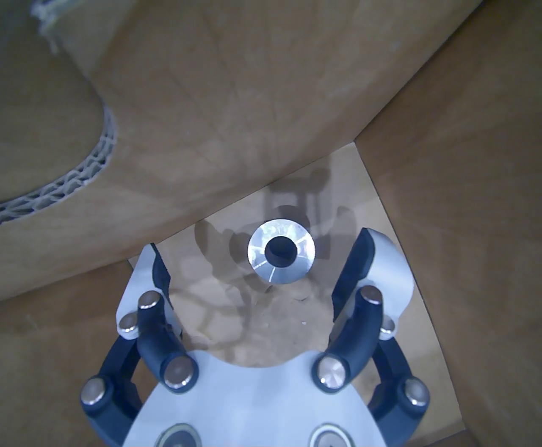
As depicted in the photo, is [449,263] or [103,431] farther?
[449,263]

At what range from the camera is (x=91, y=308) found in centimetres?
15.7

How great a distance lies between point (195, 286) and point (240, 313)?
47mm

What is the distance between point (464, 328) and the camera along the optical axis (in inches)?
4.92

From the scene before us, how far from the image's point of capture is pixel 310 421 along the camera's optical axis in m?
0.06

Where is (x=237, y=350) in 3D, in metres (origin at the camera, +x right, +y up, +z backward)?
(-0.021, -0.115, -0.190)

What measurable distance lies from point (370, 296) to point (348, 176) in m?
0.12

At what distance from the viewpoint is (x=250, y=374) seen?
6.6 cm

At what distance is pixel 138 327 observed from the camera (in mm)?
78

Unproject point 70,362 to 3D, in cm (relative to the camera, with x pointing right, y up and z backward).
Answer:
(-12.3, -8.8, -12.9)

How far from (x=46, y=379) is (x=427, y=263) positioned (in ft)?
0.82

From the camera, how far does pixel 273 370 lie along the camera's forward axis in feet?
0.22

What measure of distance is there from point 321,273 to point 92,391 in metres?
0.15

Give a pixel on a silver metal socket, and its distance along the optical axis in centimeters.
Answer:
[305,249], 12.4 centimeters

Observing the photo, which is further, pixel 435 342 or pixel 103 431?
pixel 435 342

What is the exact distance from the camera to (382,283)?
79 mm

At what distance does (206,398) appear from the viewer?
63mm

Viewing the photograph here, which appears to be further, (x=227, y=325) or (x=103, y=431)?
(x=227, y=325)
